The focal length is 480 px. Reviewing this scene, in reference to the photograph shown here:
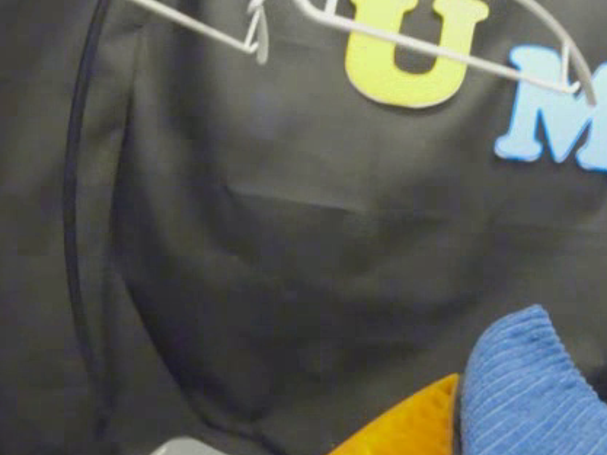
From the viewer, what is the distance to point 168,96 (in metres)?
1.06

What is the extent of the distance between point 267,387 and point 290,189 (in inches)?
21.82

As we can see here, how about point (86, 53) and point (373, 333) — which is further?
point (373, 333)

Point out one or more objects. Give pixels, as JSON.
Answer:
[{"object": "blue ribbed garment", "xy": [534, 410]}]

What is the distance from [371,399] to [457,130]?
746mm

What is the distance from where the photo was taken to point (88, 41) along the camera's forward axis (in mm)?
544

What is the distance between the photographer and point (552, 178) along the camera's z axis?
0.93 metres

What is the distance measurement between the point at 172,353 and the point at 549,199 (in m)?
1.04

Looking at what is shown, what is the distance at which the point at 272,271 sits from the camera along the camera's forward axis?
1.07 meters

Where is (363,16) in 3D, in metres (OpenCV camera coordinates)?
(0.116, -0.566, 1.004)

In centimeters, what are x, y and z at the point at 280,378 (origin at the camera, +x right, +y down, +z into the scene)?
(-8.4, 41.6, 109.4)

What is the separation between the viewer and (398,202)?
39.35 inches

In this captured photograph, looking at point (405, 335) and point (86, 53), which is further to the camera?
point (405, 335)

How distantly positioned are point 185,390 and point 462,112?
1.09m

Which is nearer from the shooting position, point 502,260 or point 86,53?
point 86,53

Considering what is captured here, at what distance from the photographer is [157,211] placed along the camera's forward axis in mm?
1107

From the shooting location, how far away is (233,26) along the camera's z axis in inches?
41.14

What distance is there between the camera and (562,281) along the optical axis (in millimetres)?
939
